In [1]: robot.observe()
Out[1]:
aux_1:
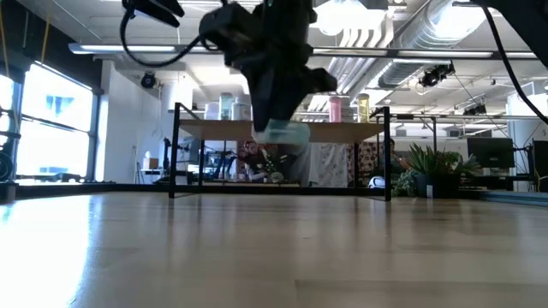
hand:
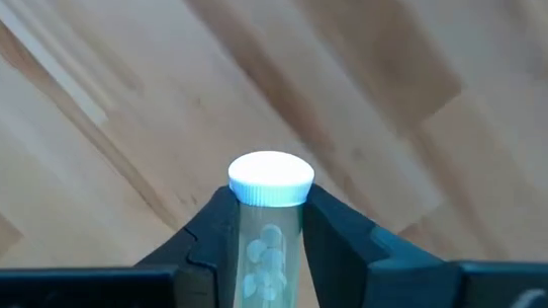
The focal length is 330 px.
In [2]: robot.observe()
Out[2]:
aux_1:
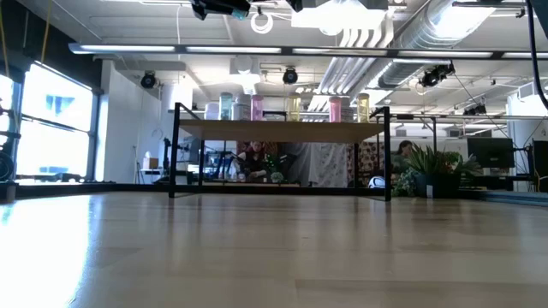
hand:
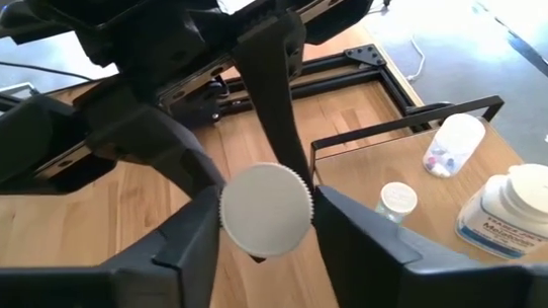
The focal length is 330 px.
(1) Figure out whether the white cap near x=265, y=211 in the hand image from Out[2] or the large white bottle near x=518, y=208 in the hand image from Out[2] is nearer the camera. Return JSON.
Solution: {"value": "white cap"}
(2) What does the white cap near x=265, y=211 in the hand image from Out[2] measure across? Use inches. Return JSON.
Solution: {"value_in": 1}
